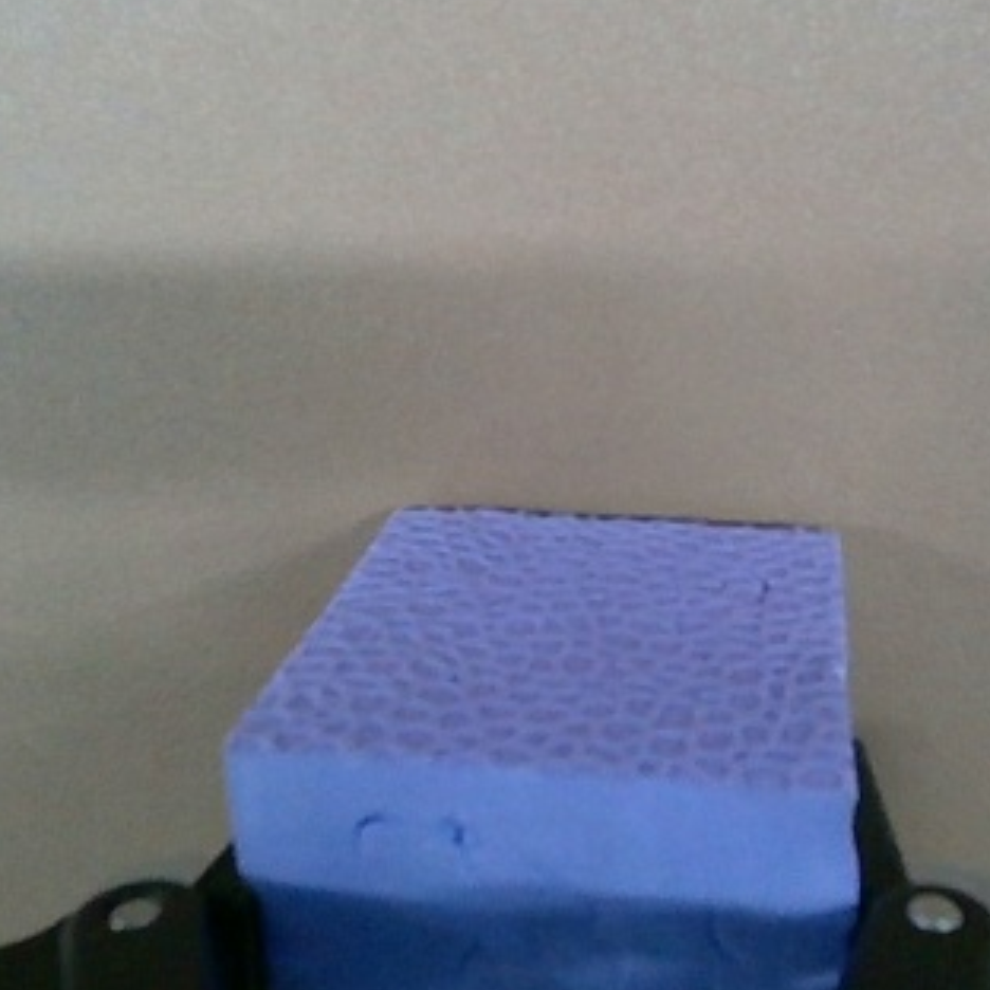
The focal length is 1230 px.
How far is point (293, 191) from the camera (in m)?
0.15
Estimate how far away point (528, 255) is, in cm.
15.5
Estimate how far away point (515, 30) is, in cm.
14.9
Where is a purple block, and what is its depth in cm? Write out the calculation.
Position in the image: (541, 785)
Opposite edges: (233, 813), (851, 813)
Span in the image = 851 - 233 = 618 px
Actual span ~ 5.7 cm
Depth = focal length * actual span / span in the image = 1230 * 5.7 / 618 = 11.3 cm
